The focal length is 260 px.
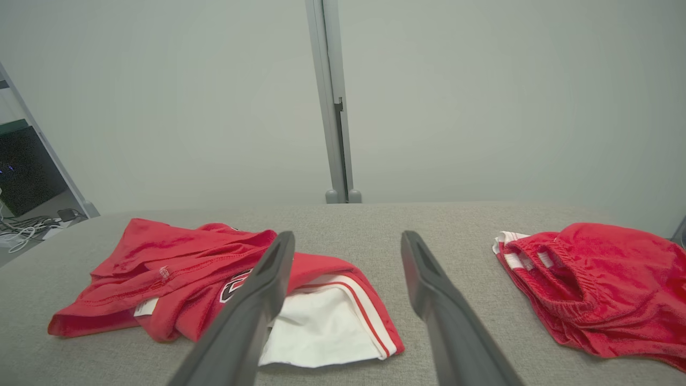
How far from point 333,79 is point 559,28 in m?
0.50

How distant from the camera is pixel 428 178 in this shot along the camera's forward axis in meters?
0.76

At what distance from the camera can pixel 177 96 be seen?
0.74 m

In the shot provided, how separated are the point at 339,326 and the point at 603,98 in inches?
31.38

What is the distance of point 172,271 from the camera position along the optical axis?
0.854 feet

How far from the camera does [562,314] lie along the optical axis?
21.3 centimetres

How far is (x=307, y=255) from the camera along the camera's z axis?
28.1cm

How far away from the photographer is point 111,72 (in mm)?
720

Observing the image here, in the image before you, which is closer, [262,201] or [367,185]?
[367,185]

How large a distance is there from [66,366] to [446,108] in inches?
31.12

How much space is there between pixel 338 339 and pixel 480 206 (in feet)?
1.12

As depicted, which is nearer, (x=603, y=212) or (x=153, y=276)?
(x=153, y=276)

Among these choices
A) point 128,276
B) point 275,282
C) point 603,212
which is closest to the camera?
point 275,282

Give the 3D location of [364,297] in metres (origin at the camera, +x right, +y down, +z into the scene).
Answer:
(0.020, 0.074, 0.236)

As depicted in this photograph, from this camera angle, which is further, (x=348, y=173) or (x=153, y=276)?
(x=348, y=173)

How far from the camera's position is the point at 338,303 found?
0.771 ft

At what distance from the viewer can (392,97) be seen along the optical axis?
65.7 centimetres

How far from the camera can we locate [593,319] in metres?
0.20

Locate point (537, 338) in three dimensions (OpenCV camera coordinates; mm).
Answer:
(172, 108, 226)

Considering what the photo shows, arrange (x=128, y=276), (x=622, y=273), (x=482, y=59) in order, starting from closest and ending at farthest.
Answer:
1. (x=622, y=273)
2. (x=128, y=276)
3. (x=482, y=59)

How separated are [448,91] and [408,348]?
0.61 metres

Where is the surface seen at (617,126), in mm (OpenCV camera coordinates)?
(672, -216, 607)

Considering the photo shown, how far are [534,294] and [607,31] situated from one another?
0.65 meters
